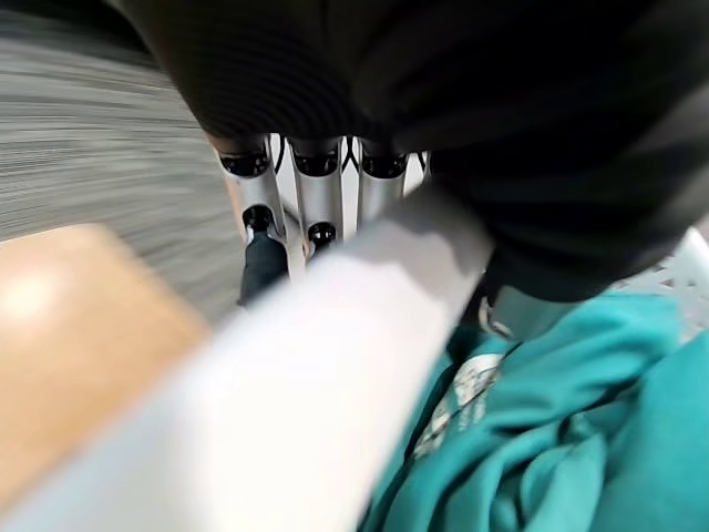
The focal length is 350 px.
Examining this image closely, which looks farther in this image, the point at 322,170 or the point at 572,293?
the point at 322,170

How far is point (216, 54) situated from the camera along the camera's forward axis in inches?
2.42

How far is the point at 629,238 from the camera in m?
0.06

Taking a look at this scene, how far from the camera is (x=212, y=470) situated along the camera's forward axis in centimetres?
5.0

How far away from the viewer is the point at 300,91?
67 millimetres

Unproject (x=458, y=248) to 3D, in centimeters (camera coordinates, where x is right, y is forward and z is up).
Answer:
(2.1, 7.7, 0.8)

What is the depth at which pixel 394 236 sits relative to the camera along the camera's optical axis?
0.232 feet

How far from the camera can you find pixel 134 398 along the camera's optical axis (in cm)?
21.3

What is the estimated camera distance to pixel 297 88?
0.07 metres

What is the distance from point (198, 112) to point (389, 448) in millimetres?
82

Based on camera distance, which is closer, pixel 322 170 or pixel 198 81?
pixel 198 81

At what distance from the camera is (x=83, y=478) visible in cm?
4.5

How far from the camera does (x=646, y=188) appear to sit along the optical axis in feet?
0.17

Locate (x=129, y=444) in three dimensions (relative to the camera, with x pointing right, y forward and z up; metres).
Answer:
(-0.032, 0.048, -0.022)

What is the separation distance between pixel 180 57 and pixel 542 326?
3.99 inches

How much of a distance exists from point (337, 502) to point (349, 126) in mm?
72

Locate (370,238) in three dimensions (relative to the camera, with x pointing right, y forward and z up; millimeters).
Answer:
(2, 70, 10)

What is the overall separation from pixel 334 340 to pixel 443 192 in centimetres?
4.1

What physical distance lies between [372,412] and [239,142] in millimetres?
74

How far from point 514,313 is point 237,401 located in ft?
0.24

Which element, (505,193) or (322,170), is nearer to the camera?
(505,193)
